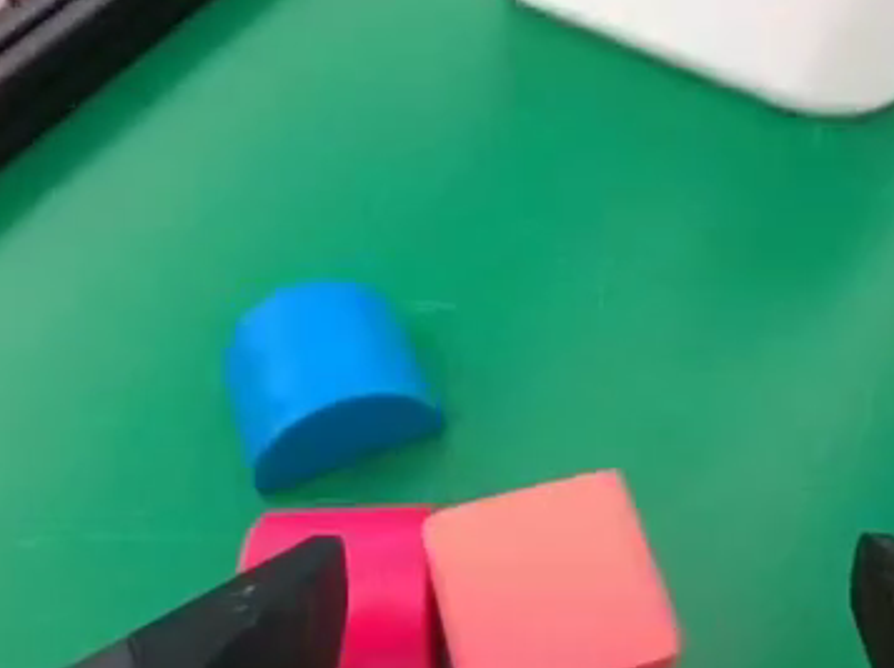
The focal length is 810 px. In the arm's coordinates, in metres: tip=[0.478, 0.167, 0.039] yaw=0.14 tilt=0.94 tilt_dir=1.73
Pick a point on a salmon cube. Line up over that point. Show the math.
Salmon cube: pixel (547, 601)
Spot straight below the gripper: (597, 587)
Error right in the image ≈ -0.006 m
Error up in the image ≈ -0.002 m
Image right, in the arm's axes = (cos(yaw), sin(yaw)) = (cos(0.14), sin(0.14)) = (0.990, 0.140)
Image up, in the arm's axes = (-sin(yaw), cos(yaw)) = (-0.140, 0.990)
Move = error right × image right + error up × image up = -0.006 × (0.990, 0.140) + (-0.002) × (-0.140, 0.990) = (-0.006, -0.003) m
Target = tip + move = (0.478, 0.167) + (-0.006, -0.003) = (0.472, 0.164) m
Distance to move = √((-0.006)² + (-0.003)²) = 0.007 m
Lined up to begin with (within 0.02 m)? 0.007 < 0.02, so yes
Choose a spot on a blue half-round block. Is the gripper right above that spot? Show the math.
Blue half-round block: pixel (329, 384)
Spot straight below the gripper: (597, 587)
Error right in the image ≈ -0.043 m
Error up in the image ≈ 0.042 m
Image right, in the arm's axes = (cos(yaw), sin(yaw)) = (cos(0.14), sin(0.14)) = (0.990, 0.140)
Image up, in the arm's axes = (-sin(yaw), cos(yaw)) = (-0.140, 0.990)
Move = error right × image right + error up × image up = -0.043 × (0.990, 0.140) + 0.042 × (-0.140, 0.990) = (-0.048, 0.036) m
Target = tip + move = (0.478, 0.167) + (-0.048, 0.036) = (0.430, 0.203) m
Distance to move = √((-0.048)² + 0.036²) = 0.060 m
Lined up (within 0.02 m)? 0.060 ≥ 0.02, so no
